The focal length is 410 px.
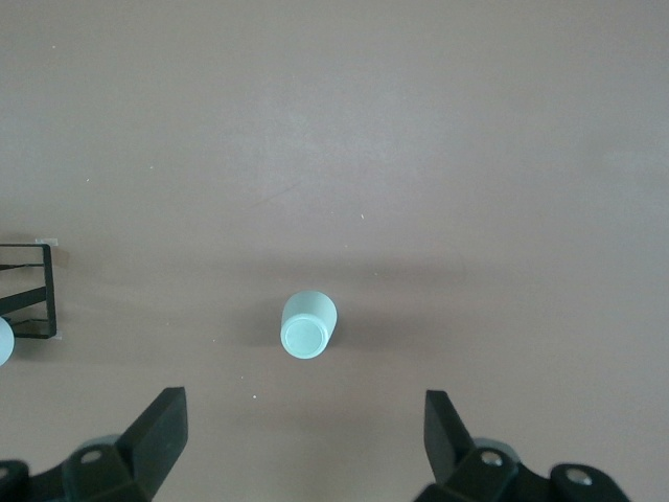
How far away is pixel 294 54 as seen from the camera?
20.21 inches

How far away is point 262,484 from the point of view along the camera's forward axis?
1.961 ft

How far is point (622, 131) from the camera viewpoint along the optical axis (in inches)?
20.54

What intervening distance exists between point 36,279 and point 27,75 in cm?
27.0

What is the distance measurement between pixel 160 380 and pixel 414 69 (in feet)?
1.802

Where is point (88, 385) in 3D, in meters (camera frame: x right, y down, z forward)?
(-0.360, 0.192, 0.579)

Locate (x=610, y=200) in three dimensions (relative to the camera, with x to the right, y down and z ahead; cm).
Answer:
(36.5, -7.0, 53.4)

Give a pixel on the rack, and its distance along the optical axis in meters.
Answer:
(31, 292), 0.522 meters

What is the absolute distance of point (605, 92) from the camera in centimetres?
51.5

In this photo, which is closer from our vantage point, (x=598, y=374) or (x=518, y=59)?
(x=518, y=59)

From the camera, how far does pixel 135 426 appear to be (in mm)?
123

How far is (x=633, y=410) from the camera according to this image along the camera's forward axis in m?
0.575

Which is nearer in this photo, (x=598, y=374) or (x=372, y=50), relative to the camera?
(x=372, y=50)

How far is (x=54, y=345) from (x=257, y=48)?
49.9cm

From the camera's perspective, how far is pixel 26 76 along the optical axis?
0.521 meters

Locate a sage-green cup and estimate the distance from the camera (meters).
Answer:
[307,325], 0.473 meters

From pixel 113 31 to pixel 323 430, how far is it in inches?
23.87

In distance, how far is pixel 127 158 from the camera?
534 millimetres
